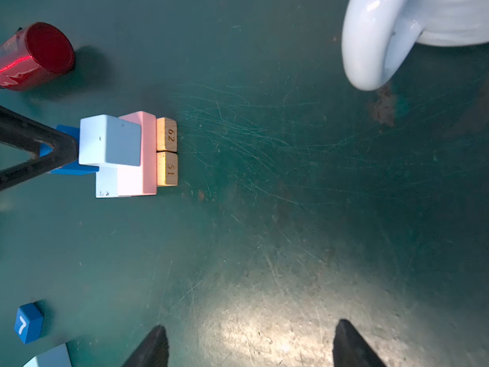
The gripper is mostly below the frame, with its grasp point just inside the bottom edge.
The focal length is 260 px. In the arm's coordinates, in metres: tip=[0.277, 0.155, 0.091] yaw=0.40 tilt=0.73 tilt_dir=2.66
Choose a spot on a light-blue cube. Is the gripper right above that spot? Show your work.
Light-blue cube: pixel (109, 140)
Where the gripper would land: (304, 282)
Error right in the image ≈ -0.114 m
Error up in the image ≈ 0.086 m
Image right, in the arm's axes = (cos(yaw), sin(yaw)) = (cos(0.40), sin(0.40)) = (0.921, 0.389)
Image up, in the arm's axes = (-sin(yaw), cos(yaw)) = (-0.389, 0.921)
Move = error right · image right + error up · image up = -0.114 · (0.921, 0.389) + 0.086 · (-0.389, 0.921) = (-0.138, 0.035) m
Target = tip + move = (0.277, 0.155) + (-0.138, 0.035) = (0.139, 0.190) m
Distance to move = √((-0.138)² + 0.035²) = 0.142 m
Lined up (within 0.02 m)? 0.142 ≥ 0.02, so no
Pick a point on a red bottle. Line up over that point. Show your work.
Red bottle: pixel (30, 57)
Where the gripper would land: (304, 282)
Error right in the image ≈ -0.264 m
Error up in the image ≈ 0.187 m
Image right, in the arm's axes = (cos(yaw), sin(yaw)) = (cos(0.40), sin(0.40)) = (0.921, 0.389)
Image up, in the arm's axes = (-sin(yaw), cos(yaw)) = (-0.389, 0.921)
Move = error right · image right + error up · image up = -0.264 · (0.921, 0.389) + 0.187 · (-0.389, 0.921) = (-0.316, 0.070) m
Target = tip + move = (0.277, 0.155) + (-0.316, 0.070) = (-0.039, 0.225) m
Distance to move = √((-0.316)² + 0.070²) = 0.324 m
Lined up already (within 0.02 m)? 0.324 ≥ 0.02, so no
